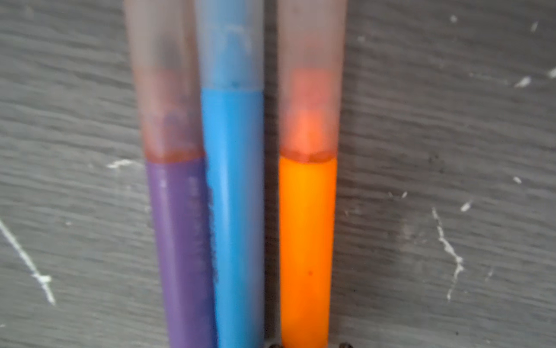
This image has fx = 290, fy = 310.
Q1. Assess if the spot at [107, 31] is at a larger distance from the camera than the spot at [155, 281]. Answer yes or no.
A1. no

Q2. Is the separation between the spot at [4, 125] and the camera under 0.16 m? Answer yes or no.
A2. yes

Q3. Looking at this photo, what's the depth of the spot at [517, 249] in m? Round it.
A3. 0.08 m

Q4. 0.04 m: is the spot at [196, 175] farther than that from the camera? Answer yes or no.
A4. yes

